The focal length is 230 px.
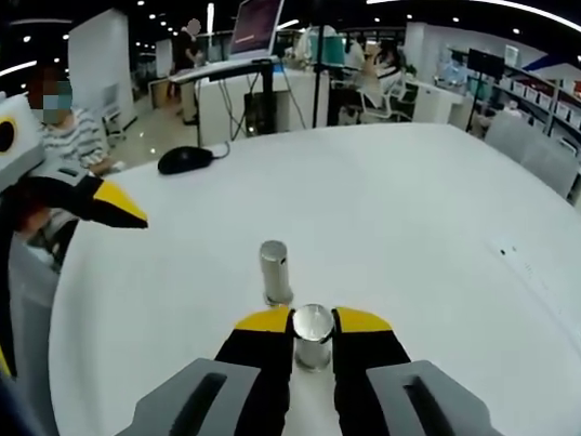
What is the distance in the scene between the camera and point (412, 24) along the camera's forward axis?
341.3cm

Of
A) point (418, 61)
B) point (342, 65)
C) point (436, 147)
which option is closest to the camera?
point (436, 147)

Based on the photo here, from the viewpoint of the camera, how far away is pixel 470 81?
2.68 meters

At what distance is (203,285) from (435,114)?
11.231ft

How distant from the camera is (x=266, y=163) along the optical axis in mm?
395

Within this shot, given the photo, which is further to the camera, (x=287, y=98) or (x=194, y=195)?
(x=287, y=98)

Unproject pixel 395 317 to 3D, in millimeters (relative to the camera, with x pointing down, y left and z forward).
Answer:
(90, -91, 176)

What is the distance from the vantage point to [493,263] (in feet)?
0.67

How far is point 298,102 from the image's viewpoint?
6.005ft

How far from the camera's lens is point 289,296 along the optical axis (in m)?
0.19

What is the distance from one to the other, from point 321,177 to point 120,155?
3.14 meters

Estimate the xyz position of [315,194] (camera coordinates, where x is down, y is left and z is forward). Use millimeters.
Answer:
(-34, -35, 322)

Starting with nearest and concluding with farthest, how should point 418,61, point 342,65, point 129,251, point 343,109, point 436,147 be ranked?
point 129,251 < point 436,147 < point 342,65 < point 343,109 < point 418,61

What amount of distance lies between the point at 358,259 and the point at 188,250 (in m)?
0.19

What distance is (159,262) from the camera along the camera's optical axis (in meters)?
0.23

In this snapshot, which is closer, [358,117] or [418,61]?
[358,117]

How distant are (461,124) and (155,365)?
4150mm

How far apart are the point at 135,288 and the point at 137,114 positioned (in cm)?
525.8

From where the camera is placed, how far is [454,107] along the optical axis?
8.469 ft

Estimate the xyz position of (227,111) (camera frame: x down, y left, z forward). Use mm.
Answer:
(-888, 544, 1750)

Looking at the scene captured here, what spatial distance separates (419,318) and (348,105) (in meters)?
2.22

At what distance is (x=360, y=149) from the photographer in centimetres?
44.8

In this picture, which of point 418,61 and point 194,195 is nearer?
point 194,195
